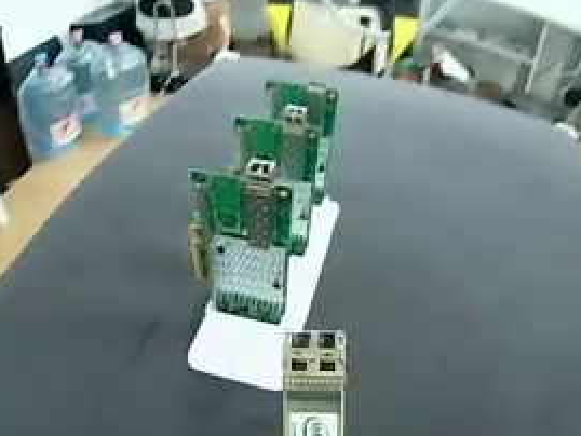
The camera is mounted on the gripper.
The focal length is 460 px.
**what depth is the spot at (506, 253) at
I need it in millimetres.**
458 millimetres

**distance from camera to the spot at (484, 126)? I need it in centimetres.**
70.3 centimetres

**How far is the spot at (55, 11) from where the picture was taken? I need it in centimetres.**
213.6 centimetres

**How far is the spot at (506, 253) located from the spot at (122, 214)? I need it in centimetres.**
42.0 centimetres

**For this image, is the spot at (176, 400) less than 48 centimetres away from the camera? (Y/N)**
Y

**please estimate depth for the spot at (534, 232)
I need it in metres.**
0.491 metres

